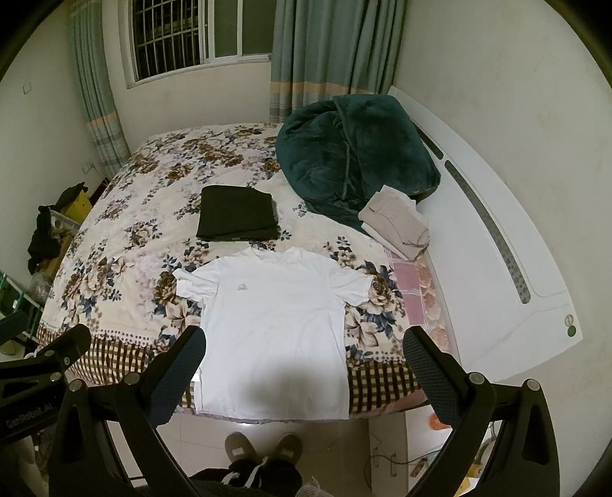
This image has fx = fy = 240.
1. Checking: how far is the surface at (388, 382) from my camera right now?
It's about 610mm away.
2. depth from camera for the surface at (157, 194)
Its depth is about 1030mm.
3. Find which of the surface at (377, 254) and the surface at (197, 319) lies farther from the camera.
That's the surface at (377, 254).
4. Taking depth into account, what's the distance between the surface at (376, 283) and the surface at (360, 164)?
Just about 571mm.
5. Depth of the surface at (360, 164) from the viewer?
I'd estimate 1026mm.
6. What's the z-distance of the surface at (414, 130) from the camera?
Roughly 957mm from the viewpoint.
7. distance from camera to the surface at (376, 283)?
Its depth is about 830mm.
